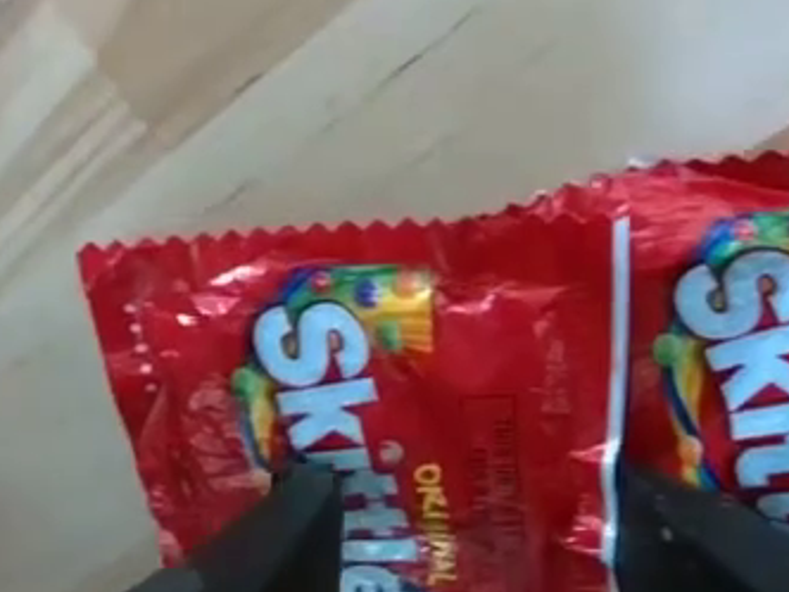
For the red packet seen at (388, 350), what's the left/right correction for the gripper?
left 1.2 centimeters
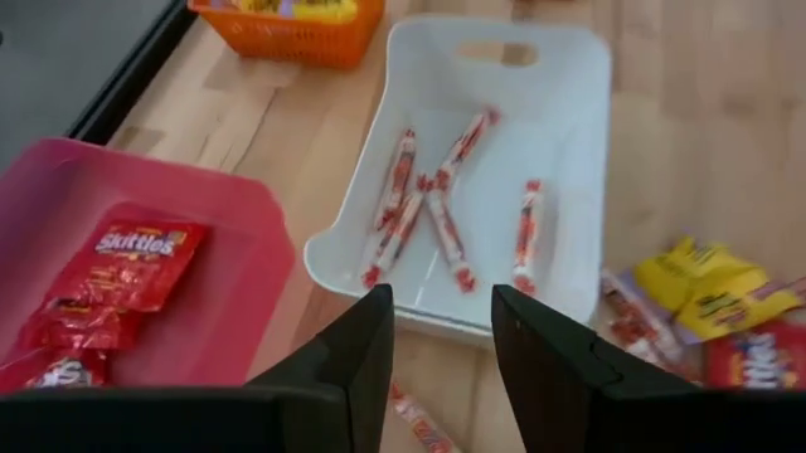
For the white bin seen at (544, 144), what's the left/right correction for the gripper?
right 9.3 centimeters
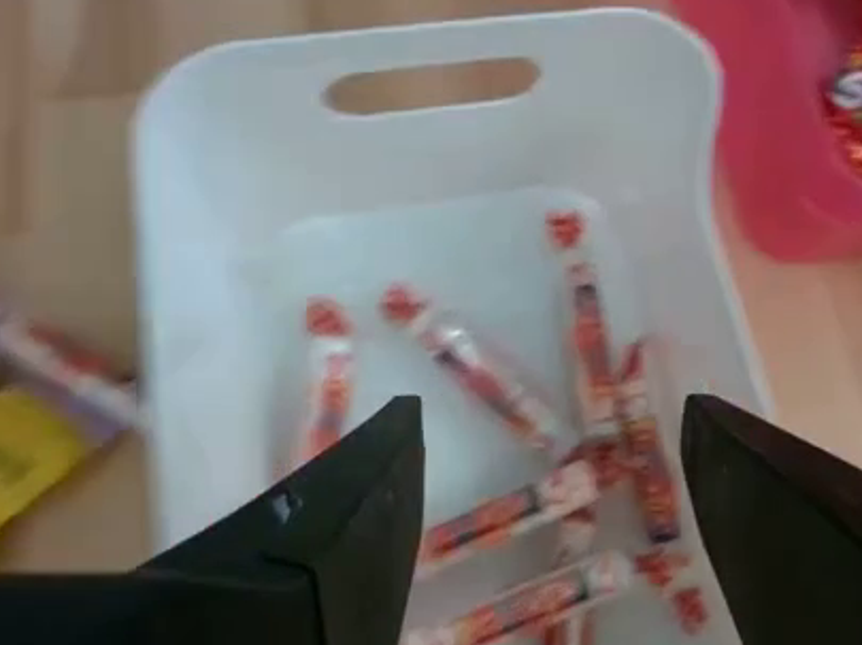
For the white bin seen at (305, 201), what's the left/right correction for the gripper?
left 7.4 centimeters
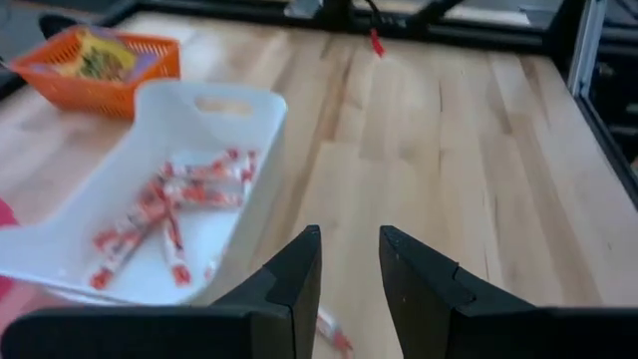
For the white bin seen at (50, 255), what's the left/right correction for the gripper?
left 19.6 centimeters
